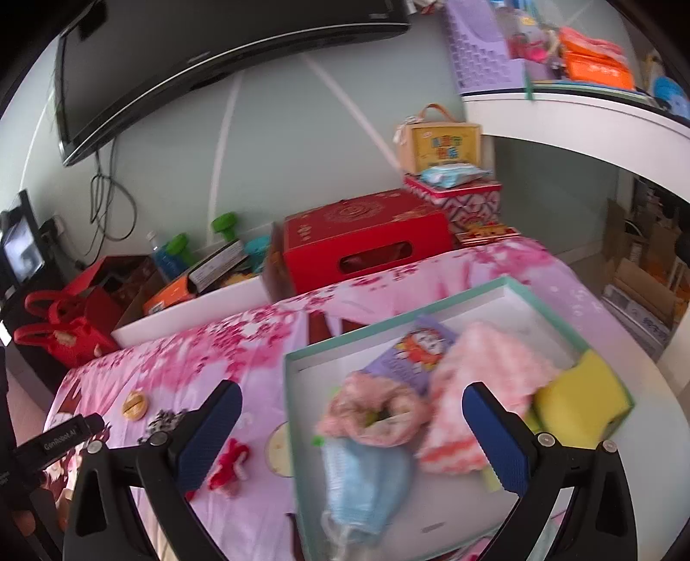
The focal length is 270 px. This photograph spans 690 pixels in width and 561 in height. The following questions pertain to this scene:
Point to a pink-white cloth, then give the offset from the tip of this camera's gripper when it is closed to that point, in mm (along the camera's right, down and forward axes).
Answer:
(478, 360), offset (91, 3, 41)

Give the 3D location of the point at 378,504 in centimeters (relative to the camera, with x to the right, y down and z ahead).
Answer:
(1.9, 13.1, 13.7)

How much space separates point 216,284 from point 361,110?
0.55 metres

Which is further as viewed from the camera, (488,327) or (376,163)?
(376,163)

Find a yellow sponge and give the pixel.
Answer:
(582, 393)

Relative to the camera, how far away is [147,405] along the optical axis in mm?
284

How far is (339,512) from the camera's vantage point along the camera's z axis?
0.14 m

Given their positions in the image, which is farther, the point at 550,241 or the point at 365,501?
the point at 550,241

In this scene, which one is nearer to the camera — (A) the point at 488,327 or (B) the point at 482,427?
(B) the point at 482,427

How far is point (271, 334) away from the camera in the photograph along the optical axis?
359 millimetres

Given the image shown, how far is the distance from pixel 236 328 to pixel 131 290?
435 millimetres

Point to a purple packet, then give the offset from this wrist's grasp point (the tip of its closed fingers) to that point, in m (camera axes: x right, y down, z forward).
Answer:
(414,354), offset (0.062, 0.012, 0.120)

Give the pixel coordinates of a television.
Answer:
(216, 56)

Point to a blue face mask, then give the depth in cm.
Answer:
[367, 479], 14.8 cm

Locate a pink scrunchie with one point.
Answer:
(375, 414)

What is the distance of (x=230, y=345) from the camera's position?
35.9cm

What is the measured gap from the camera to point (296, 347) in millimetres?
330

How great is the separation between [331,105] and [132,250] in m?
0.72

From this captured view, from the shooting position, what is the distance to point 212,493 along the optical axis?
0.18m

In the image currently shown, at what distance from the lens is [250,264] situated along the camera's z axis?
1.917ft

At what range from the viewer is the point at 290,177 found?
627 mm

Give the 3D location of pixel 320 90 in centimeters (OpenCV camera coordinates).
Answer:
(-7.4, -53.8, 50.4)

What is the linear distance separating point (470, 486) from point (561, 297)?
27.6cm
